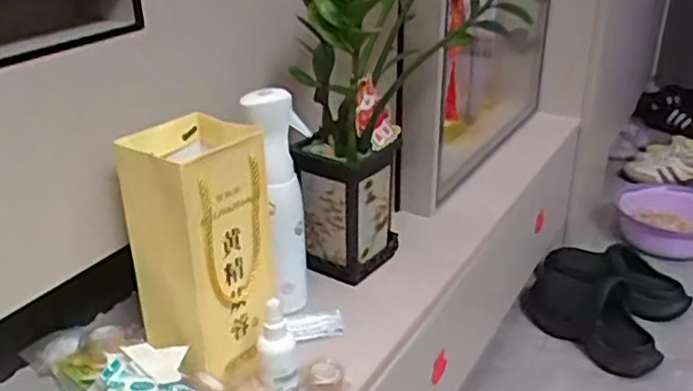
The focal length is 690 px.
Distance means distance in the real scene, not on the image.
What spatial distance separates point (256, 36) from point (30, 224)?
448 mm

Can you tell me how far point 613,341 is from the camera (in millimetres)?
1268

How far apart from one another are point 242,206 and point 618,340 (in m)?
0.874

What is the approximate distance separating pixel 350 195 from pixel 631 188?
3.695ft

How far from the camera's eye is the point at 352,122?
2.771ft

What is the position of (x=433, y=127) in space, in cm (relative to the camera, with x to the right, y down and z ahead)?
(13.9, -10.8, 110.3)

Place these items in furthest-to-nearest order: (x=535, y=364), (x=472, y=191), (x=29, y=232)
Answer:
1. (x=535, y=364)
2. (x=472, y=191)
3. (x=29, y=232)

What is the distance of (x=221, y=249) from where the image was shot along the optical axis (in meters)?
0.683

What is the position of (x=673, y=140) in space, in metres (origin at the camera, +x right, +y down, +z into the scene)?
(0.934, -0.156, 1.973)

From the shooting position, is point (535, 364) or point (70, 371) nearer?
point (70, 371)

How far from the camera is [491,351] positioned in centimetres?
134.7

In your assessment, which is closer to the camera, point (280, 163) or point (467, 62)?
point (280, 163)

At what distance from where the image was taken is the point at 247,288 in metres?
0.720

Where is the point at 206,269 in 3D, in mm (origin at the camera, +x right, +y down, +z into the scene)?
(-134, 71, 664)

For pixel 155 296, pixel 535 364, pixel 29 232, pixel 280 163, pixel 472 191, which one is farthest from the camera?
pixel 535 364

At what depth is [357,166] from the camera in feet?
2.842

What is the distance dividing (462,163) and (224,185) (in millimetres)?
562

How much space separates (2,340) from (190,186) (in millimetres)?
315

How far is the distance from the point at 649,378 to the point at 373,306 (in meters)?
0.571

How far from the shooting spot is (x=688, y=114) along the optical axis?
2182 mm

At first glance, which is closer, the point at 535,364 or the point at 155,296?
the point at 155,296

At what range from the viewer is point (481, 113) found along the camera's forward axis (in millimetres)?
1412

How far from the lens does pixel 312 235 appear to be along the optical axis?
0.934 metres
